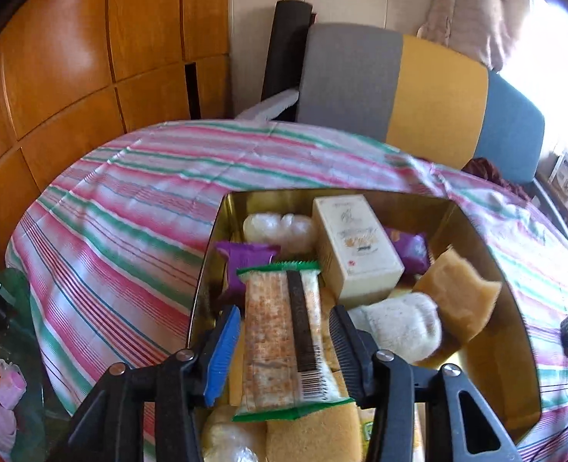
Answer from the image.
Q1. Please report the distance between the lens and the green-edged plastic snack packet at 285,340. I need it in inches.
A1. approx. 4.5in

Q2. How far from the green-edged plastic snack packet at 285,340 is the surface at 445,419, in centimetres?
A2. approx. 8.8cm

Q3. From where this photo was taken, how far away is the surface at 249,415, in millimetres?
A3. approx. 88mm

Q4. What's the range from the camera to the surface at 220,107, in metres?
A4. approx. 1.146m

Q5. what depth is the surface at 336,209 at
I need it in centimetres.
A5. approx. 21.4cm

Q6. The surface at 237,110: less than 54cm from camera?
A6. no

